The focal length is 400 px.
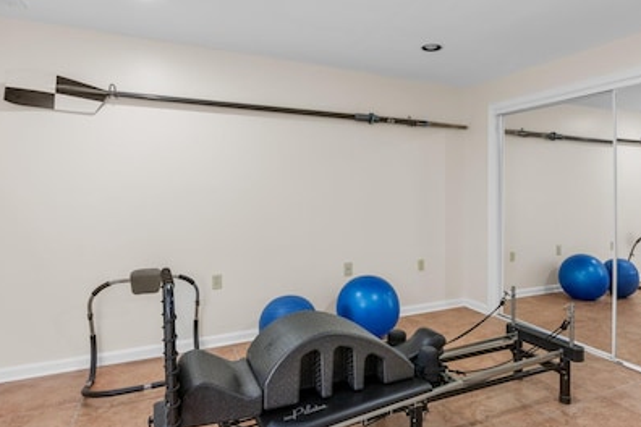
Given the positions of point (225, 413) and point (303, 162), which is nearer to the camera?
point (225, 413)

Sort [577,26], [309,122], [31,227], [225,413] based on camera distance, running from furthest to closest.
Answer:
[309,122] > [31,227] > [577,26] > [225,413]

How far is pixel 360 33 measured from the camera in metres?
3.09

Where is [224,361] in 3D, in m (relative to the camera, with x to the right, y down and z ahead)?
(-0.44, 0.71, 2.10)

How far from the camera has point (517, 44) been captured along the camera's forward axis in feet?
10.1

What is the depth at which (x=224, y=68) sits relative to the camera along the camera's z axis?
3.66 meters

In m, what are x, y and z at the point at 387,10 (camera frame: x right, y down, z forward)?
(0.48, -1.42, 2.67)

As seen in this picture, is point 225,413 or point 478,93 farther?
point 478,93

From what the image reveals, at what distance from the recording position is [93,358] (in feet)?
10.6

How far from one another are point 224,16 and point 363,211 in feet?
7.26

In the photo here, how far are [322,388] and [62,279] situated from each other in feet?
8.01

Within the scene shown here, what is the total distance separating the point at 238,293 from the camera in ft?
12.5

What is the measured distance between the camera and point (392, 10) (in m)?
2.66

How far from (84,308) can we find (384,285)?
2.40 metres

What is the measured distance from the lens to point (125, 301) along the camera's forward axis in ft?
11.6

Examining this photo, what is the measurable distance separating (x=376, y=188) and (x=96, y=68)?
104 inches

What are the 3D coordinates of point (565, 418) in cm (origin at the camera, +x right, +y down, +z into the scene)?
(149, 123, 229)

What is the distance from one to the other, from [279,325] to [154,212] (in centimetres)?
189

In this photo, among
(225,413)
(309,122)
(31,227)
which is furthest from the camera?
(309,122)

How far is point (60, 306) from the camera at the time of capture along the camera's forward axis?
11.2ft

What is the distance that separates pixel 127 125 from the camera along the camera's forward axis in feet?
11.4

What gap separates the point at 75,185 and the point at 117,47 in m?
1.13

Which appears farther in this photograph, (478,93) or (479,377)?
(478,93)
